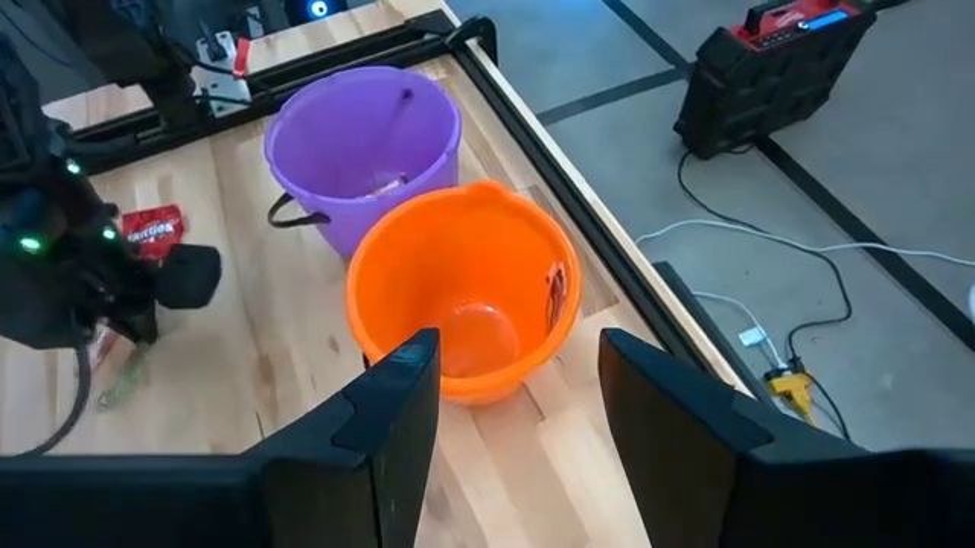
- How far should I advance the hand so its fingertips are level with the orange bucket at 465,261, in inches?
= 12.5
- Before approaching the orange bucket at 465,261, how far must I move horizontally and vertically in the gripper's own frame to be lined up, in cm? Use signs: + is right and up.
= -2.8, -9.0
